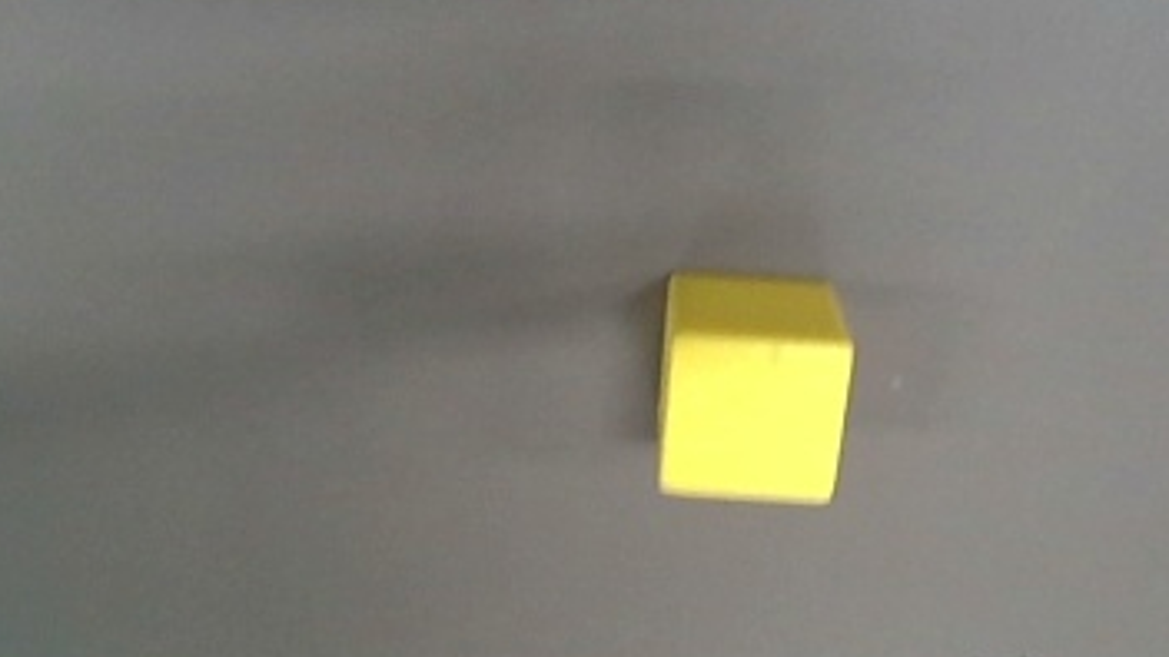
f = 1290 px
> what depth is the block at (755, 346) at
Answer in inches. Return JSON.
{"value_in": 13.8}
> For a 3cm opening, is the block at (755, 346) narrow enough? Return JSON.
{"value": false}
